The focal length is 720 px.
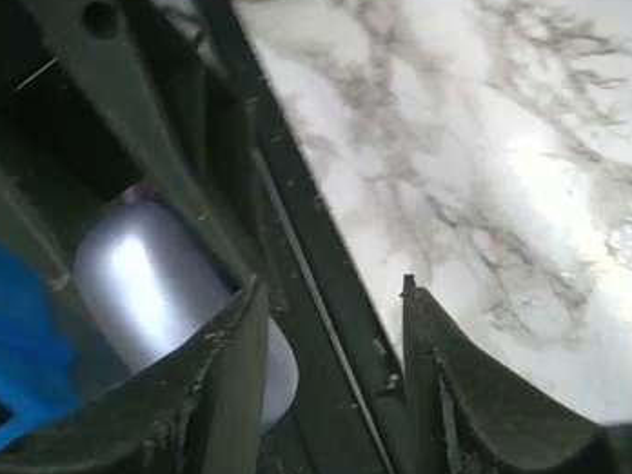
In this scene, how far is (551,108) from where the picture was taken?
0.468m

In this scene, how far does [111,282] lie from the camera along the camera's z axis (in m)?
0.169

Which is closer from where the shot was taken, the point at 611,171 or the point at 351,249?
the point at 611,171

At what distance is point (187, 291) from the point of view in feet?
0.549

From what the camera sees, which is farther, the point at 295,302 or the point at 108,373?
the point at 108,373

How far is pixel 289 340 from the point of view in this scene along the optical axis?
48.8 cm

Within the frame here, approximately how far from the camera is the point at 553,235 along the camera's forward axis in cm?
43.8

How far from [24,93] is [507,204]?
331mm

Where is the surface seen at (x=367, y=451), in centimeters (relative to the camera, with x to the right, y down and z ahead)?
(3.2, 13.1, 44.0)

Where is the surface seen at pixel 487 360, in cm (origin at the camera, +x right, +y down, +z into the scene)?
(2.5, 1.8, 10.2)

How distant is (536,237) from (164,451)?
39.7 cm

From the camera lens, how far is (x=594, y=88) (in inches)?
18.12

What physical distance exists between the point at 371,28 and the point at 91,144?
38.0cm

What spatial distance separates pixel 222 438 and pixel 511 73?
0.436 meters

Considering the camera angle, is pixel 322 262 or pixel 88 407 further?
pixel 322 262

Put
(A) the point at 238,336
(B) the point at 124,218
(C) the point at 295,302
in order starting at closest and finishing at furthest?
1. (A) the point at 238,336
2. (B) the point at 124,218
3. (C) the point at 295,302

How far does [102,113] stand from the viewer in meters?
0.172

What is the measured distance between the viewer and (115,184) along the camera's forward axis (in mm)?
227

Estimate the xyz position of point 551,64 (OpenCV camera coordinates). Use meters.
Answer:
(0.163, -0.119, 0.479)

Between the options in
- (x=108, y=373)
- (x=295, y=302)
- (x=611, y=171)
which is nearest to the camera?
(x=611, y=171)

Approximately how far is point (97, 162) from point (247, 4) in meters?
0.436

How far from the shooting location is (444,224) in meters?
0.471

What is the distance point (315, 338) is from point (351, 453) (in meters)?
0.078
